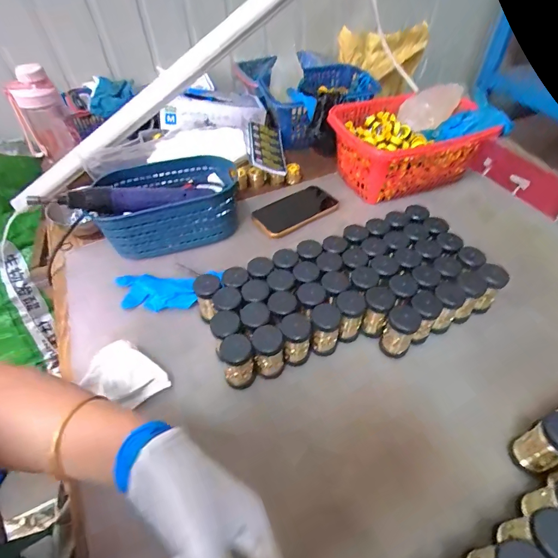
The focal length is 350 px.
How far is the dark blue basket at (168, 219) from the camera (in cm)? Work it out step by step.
Edge pixels: (92, 220), (236, 193)
True size ≈ 24.2 cm
Size in the image = √((236 - 92)² + (220 - 193)²) = 147 px
Depth = focal length · true size / size in the image = 350 · 24.2 / 147 = 57.6 cm
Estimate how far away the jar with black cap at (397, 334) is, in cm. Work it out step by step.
Edge pixels: (411, 306), (386, 355)
True size ≈ 6.6 cm
Size in the image = √((411 - 386)² + (355 - 306)²) = 55 px
Depth = focal length · true size / size in the image = 350 · 6.6 / 55 = 42.0 cm
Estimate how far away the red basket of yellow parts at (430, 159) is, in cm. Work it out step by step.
Edge pixels: (336, 161), (501, 126)
True size ≈ 31.6 cm
Size in the image = √((501 - 336)² + (161 - 126)²) = 169 px
Depth = focal length · true size / size in the image = 350 · 31.6 / 169 = 65.4 cm
